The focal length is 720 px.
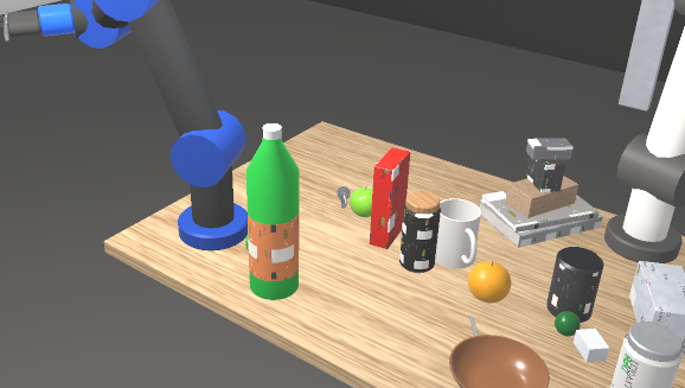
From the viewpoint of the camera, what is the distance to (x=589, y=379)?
3.686 ft

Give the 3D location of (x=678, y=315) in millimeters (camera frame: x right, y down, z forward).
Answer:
(520, 187, 1148)

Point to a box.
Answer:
(539, 201)

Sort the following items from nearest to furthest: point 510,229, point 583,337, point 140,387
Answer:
point 583,337 → point 510,229 → point 140,387

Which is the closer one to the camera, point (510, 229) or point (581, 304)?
point (581, 304)

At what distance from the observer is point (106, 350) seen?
2.12m

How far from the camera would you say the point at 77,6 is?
4.497 ft

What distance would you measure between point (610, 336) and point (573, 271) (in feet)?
0.43

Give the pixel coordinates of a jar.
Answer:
(645,371)

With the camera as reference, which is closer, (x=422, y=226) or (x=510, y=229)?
(x=422, y=226)

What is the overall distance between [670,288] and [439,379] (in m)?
0.42

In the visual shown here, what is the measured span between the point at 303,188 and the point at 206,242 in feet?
1.03

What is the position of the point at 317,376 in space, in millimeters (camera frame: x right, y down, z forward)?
(-74, 521, 2071)

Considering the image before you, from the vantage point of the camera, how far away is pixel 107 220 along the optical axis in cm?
274.1

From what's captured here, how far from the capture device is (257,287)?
1.25 m

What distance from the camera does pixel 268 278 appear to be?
1.23 m

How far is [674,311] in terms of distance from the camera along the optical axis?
1150 millimetres

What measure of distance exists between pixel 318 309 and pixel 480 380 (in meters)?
0.30

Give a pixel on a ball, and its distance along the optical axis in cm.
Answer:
(567, 323), 118.4 cm

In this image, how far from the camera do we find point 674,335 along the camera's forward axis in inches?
40.18

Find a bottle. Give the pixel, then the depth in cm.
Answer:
[273,217], 117.2 cm
